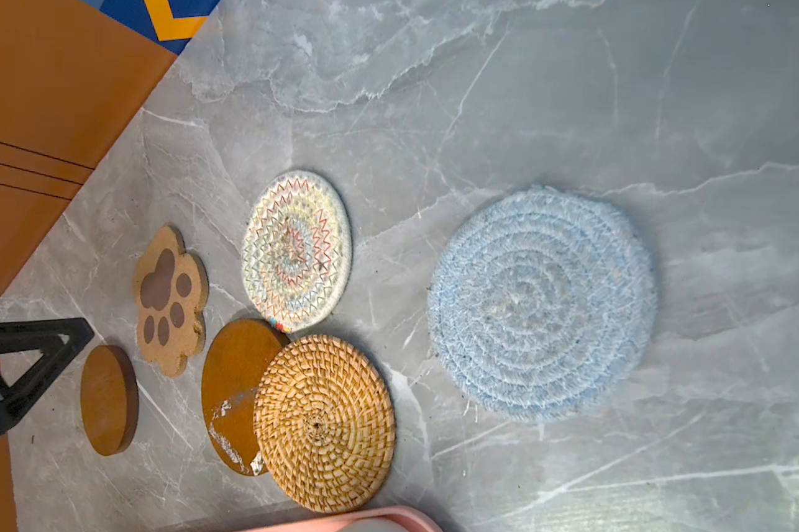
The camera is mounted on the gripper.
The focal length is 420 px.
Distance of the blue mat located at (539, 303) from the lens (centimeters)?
20.1
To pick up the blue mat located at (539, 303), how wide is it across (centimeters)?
10.7
